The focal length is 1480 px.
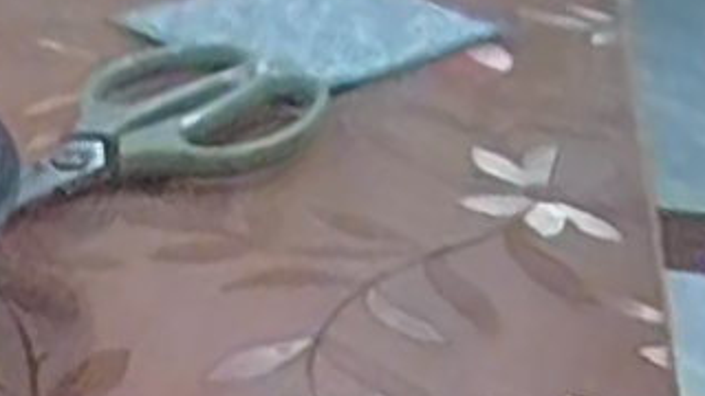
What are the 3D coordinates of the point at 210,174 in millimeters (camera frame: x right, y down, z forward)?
(-56, -9, 589)

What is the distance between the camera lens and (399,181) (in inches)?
24.26

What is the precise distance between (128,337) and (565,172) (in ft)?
0.749

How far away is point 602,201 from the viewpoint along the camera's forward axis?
0.618m

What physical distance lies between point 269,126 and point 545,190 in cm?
11.6

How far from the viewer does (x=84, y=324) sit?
1.573ft

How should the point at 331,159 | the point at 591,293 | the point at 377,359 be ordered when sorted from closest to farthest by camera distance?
the point at 377,359
the point at 591,293
the point at 331,159

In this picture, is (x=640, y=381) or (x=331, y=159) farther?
(x=331, y=159)

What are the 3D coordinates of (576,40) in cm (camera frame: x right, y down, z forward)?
(11.6, -8.2, 78.2)

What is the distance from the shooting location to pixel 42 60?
2.331 feet

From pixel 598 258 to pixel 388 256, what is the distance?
83 mm

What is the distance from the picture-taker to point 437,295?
1.721 ft

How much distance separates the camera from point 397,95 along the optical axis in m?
0.682

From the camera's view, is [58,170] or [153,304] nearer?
[153,304]

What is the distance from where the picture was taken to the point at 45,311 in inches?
19.13

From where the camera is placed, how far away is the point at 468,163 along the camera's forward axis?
2.085 ft

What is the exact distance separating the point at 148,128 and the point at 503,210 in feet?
0.479

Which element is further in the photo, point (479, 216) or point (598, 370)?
point (479, 216)

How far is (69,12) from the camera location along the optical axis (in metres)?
0.763

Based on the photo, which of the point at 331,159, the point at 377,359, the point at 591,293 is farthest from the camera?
the point at 331,159

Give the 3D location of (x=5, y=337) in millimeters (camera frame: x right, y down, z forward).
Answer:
(-111, 45, 471)

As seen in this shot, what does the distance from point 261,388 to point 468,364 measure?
2.77 inches

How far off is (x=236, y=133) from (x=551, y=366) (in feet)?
0.589
